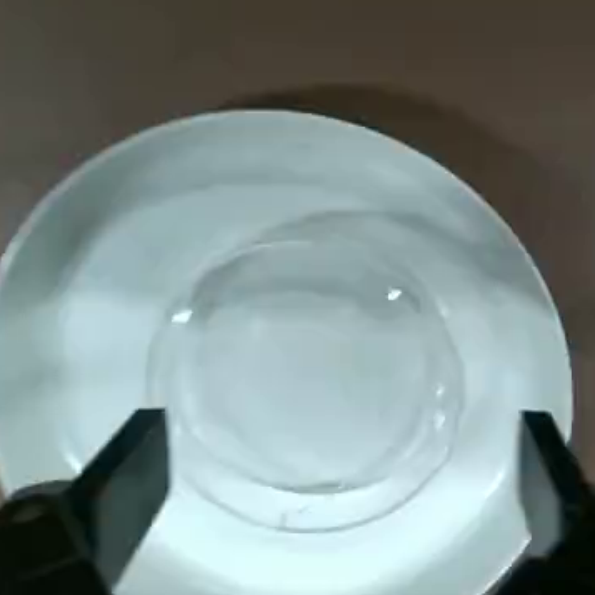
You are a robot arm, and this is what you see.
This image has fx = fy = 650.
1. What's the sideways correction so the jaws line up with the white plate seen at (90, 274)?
left by 3.3 inches
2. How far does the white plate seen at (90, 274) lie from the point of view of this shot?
about 8.1 inches
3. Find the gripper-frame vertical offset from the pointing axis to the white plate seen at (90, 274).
up by 1.0 inches
